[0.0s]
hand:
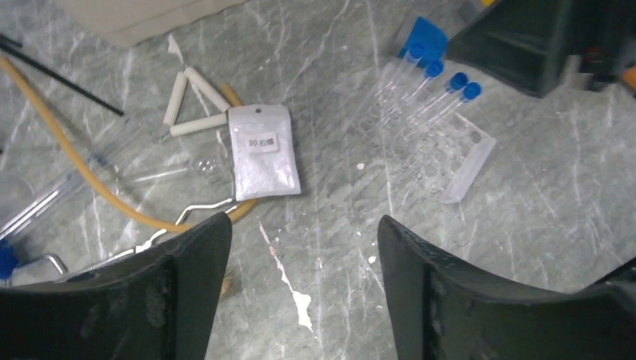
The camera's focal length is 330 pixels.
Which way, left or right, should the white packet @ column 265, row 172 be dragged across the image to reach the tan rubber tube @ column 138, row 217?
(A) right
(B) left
B
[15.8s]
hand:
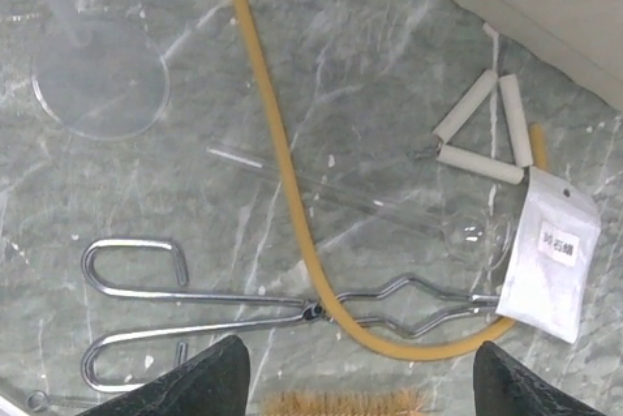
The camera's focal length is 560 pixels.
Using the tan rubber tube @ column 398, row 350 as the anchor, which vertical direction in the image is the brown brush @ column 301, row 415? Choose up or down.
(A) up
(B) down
B
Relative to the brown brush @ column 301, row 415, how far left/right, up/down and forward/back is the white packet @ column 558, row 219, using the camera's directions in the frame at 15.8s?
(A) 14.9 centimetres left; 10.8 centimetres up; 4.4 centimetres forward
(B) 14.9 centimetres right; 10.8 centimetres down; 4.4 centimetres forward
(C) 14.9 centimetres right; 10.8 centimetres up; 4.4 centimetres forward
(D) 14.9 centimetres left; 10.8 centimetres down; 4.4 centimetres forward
C
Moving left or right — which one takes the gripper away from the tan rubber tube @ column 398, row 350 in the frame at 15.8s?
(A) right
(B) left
B
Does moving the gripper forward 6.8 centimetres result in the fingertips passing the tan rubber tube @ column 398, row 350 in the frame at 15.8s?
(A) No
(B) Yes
A
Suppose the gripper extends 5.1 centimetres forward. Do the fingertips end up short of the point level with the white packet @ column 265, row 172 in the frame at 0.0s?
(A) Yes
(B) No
A
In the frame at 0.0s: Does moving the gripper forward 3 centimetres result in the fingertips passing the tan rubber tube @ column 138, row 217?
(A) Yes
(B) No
B
